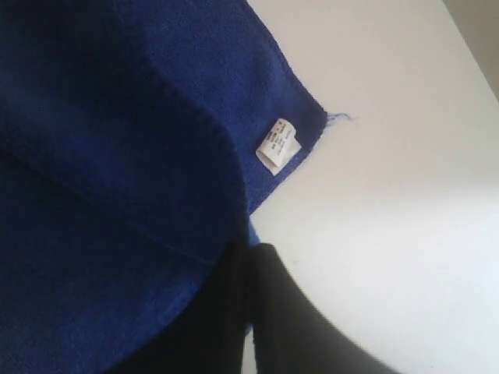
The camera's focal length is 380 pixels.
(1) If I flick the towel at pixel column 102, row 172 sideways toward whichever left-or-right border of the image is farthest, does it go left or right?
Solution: Right.
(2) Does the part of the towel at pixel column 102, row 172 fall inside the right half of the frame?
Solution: No.
